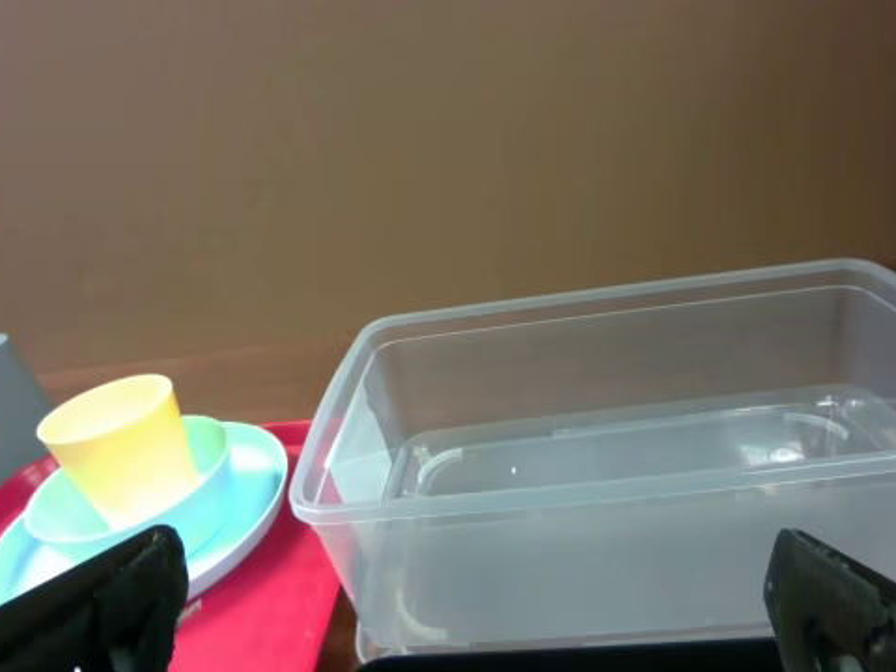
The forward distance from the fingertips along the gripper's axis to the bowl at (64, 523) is 7.9 in.
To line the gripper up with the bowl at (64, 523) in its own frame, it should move 9.6 in to the left and 6.9 in down.
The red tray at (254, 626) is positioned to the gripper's left.
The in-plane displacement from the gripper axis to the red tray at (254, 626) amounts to 4.5 in to the left and 7.7 in down.
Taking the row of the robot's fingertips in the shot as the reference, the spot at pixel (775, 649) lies below it.
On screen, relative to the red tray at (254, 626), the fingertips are higher.
